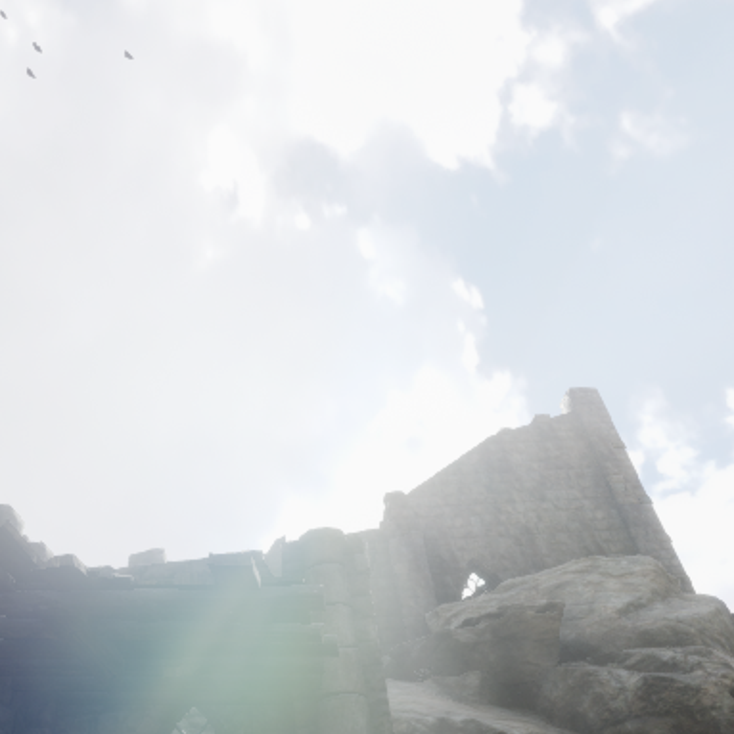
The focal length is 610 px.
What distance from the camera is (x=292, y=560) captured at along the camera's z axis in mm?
9370

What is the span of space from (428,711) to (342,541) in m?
5.08

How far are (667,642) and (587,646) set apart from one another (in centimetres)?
181

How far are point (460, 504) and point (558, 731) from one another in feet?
41.6

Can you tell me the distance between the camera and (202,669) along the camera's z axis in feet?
22.9

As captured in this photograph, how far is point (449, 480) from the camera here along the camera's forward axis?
26.1 metres

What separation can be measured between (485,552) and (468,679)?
32.0ft

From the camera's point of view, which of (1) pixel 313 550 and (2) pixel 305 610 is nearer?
(2) pixel 305 610

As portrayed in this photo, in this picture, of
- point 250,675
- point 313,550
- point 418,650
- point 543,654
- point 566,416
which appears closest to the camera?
point 250,675

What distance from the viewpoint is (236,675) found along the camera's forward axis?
24.9ft

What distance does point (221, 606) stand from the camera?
5.37 metres

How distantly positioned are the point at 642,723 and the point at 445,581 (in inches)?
425

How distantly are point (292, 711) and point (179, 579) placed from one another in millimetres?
4144

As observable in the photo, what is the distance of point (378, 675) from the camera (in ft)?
27.4

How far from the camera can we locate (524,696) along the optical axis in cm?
1468

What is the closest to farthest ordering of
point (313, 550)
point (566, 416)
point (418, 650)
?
point (313, 550)
point (418, 650)
point (566, 416)

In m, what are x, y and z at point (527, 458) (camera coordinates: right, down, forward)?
(6.65, 4.15, 27.31)

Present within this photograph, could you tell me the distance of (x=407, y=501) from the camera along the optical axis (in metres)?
25.2

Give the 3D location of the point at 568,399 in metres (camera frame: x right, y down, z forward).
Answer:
(8.98, 1.74, 29.83)

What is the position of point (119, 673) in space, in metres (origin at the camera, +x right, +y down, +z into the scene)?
(-2.68, 3.35, 6.11)

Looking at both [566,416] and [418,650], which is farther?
[566,416]

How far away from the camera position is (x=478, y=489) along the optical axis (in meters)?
26.0

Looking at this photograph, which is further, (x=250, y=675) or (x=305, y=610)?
(x=250, y=675)
